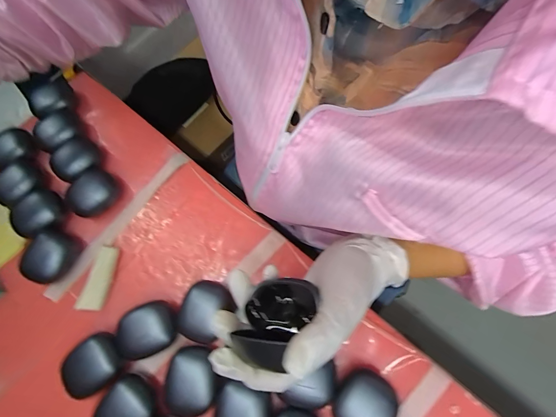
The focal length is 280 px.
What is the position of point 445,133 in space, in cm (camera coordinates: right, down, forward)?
(9.4, -4.2, 16.0)

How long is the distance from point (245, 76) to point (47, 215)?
28.9 cm

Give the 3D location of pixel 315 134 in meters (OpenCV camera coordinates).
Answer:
(0.028, -0.056, 0.215)

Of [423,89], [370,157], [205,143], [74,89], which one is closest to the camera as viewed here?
[423,89]

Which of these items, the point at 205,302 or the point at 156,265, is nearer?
the point at 205,302

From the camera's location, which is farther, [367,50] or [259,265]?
[259,265]

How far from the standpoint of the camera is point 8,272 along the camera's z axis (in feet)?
1.06

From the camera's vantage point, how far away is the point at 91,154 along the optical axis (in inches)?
13.87

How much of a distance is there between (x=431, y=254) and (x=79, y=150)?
41.0 cm

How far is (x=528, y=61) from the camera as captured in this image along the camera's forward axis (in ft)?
0.28

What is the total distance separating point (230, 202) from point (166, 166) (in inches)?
3.77

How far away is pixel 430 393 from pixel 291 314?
7.09 inches

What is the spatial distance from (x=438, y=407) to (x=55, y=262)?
0.41m

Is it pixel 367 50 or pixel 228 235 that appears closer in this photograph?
pixel 367 50

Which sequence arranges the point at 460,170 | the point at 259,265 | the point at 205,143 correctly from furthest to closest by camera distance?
the point at 205,143 > the point at 259,265 > the point at 460,170

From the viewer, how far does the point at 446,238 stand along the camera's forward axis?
15.4cm

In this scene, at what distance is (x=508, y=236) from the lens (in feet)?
0.45

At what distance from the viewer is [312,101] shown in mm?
205

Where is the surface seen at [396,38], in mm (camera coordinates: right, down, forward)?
(60, -87, 145)

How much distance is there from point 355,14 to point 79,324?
403 millimetres

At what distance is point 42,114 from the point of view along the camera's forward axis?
360mm

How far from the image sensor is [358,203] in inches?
7.50

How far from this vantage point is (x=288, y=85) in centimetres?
21.4
